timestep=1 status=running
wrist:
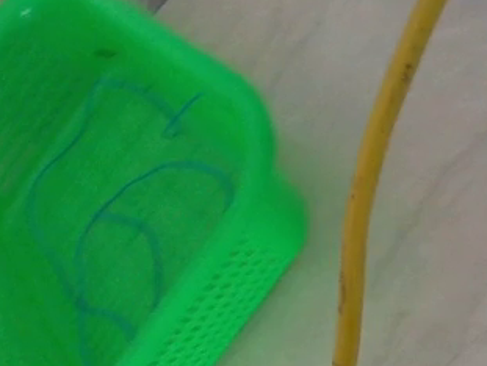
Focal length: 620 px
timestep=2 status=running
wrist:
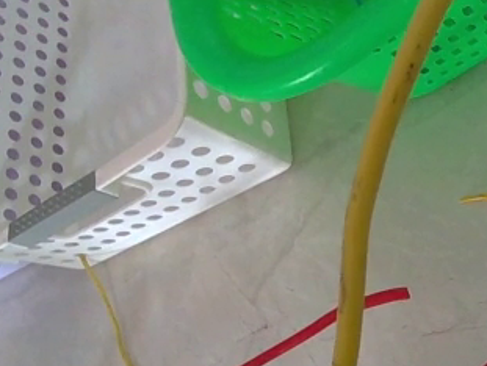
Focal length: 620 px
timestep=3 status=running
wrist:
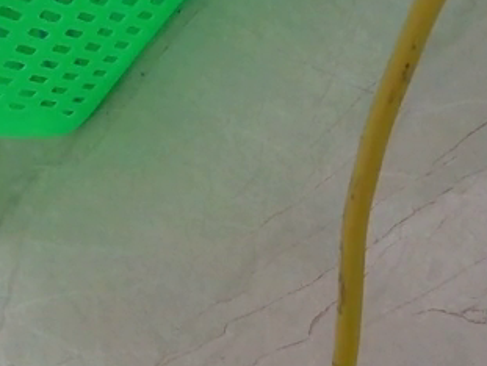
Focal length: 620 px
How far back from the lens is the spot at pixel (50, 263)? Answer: about 27.9 cm
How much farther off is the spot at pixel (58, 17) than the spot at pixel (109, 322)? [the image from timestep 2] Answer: about 11.1 cm
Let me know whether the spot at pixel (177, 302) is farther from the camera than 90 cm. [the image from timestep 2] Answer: no
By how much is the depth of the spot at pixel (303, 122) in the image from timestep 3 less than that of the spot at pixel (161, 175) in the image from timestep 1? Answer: 27.4 cm
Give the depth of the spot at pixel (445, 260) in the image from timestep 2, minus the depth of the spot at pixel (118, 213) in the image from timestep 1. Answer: -25.0 cm
